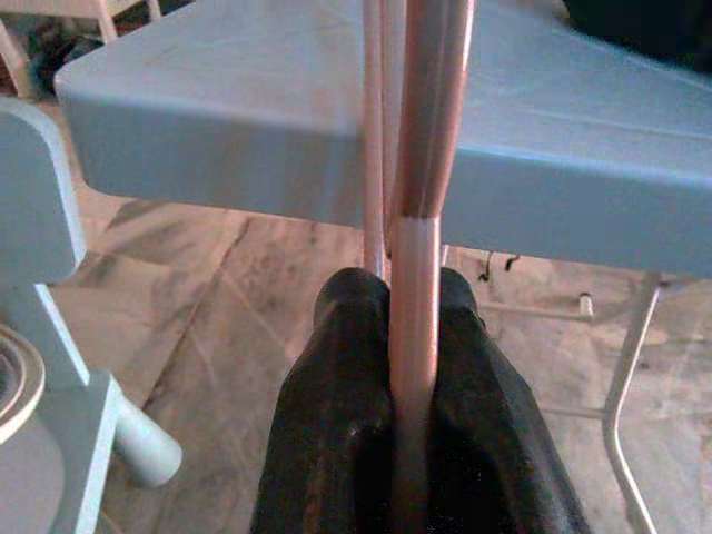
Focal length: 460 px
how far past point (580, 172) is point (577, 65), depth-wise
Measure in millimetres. approximately 83 mm
